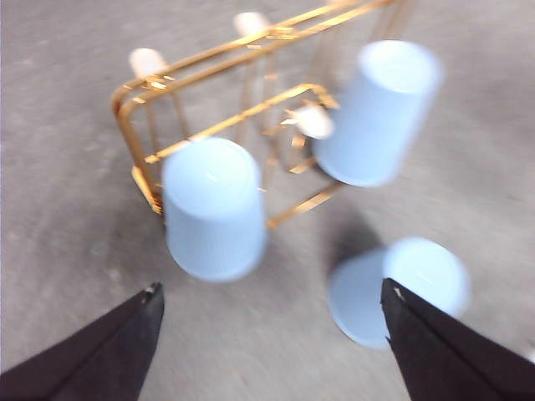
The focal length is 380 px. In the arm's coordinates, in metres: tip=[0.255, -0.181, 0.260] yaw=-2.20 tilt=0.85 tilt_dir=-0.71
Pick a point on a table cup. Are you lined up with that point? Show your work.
Table cup: pixel (428, 271)
Going straight down, the gripper lands at: (252, 362)
Gap right in the image ≈ 0.108 m
Gap up in the image ≈ 0.043 m
Image right, in the arm's axes = (cos(yaw), sin(yaw)) = (cos(-2.20), sin(-2.20)) = (-0.589, -0.808)
Image up, in the arm's axes = (-sin(yaw), cos(yaw)) = (0.808, -0.589)
Move = gap right × image right + gap up × image up = 0.108 × (-0.589, -0.808) + 0.043 × (0.808, -0.589) = (-0.029, -0.113) m
Goal = tip + move = (0.255, -0.181) + (-0.029, -0.113) = (0.226, -0.294) m
Length of the move = √((-0.029)² + (-0.113)²) = 0.117 m
Lined up (within 0.02 m)? 0.117 ≥ 0.02, so no
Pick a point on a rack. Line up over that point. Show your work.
Rack: pixel (121, 104)
Going straight down, the gripper lands at: (252, 362)
Gap right in the image ≈ -0.086 m
Gap up in the image ≈ 0.127 m
Image right, in the arm's axes = (cos(yaw), sin(yaw)) = (cos(-2.20), sin(-2.20)) = (-0.589, -0.808)
Image up, in the arm's axes = (-sin(yaw), cos(yaw)) = (0.808, -0.589)
Move = gap right × image right + gap up × image up = -0.086 × (-0.589, -0.808) + 0.127 × (0.808, -0.589) = (0.153, -0.005) m
Goal = tip + move = (0.255, -0.181) + (0.153, -0.005) = (0.408, -0.186) m
Length of the move = √(0.153² + (-0.005)²) = 0.153 m
Lined up to begin with (within 0.02 m)? 0.153 ≥ 0.02, so no
